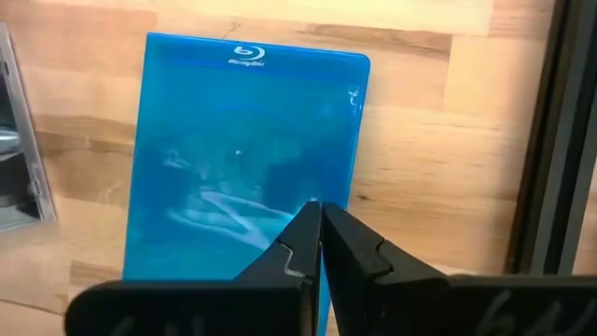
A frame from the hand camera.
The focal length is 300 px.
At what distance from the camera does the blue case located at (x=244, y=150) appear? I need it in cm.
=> The blue case located at (x=244, y=150) sits about 18 centimetres away.
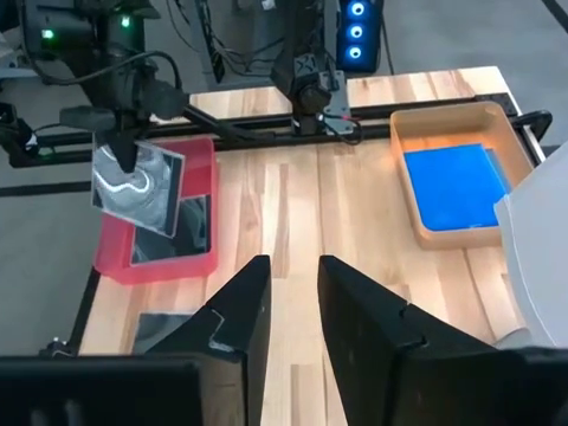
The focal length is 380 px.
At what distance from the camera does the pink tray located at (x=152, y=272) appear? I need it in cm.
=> The pink tray located at (x=152, y=272) sits about 59 centimetres away.
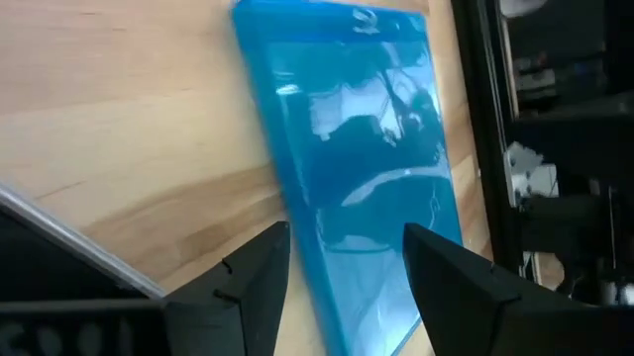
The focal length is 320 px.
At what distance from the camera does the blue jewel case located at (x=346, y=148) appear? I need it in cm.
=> The blue jewel case located at (x=346, y=148) sits about 14 centimetres away.
